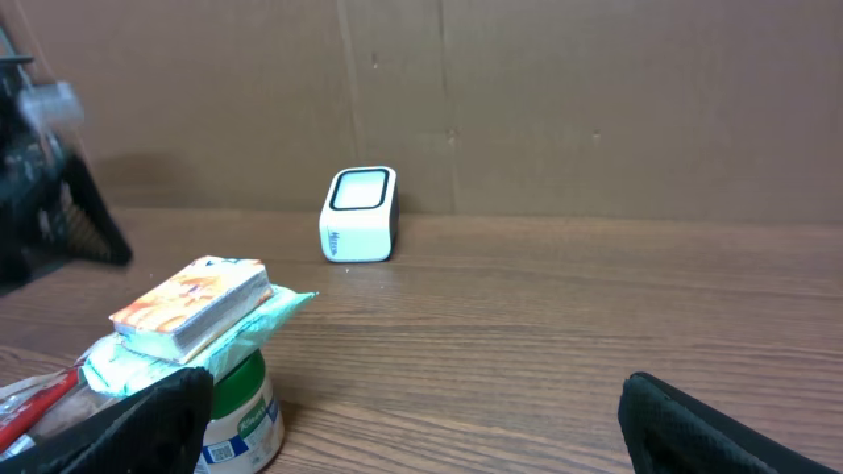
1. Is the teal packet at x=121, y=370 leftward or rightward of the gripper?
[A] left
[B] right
A
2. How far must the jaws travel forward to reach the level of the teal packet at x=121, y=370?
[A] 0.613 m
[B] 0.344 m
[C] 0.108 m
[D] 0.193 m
C
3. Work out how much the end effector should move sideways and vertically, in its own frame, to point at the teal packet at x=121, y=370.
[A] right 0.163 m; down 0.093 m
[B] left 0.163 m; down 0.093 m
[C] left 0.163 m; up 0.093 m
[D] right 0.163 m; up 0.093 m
B
